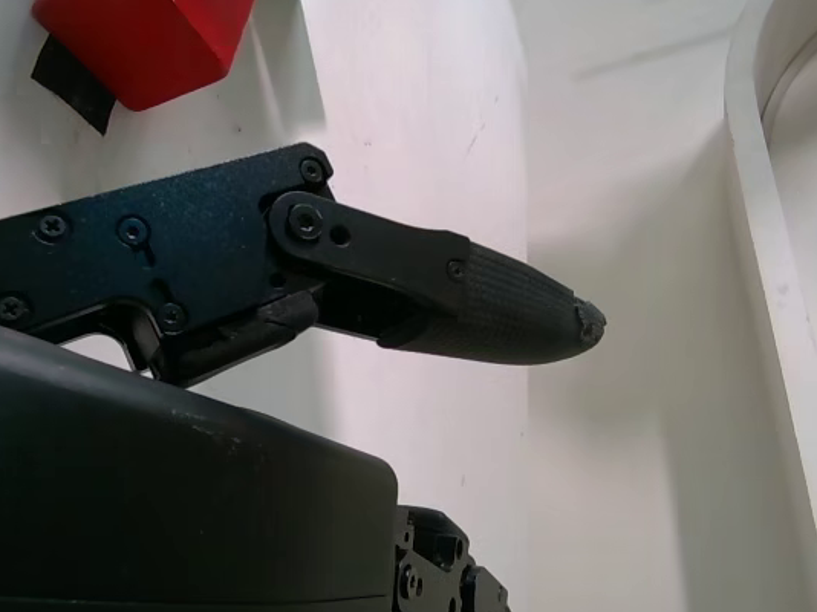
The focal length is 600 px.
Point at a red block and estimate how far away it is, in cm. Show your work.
Position in the image: (153, 17)
Edges: (46, 29), (244, 29)
Apparent size = 244 - 46 = 198 px
True size ≈ 6.1 cm
Distance = focal length · true size / apparent size = 600 · 6.1 / 198 = 18.5 cm
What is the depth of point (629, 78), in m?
0.69
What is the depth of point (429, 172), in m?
0.41
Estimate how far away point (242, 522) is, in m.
0.07
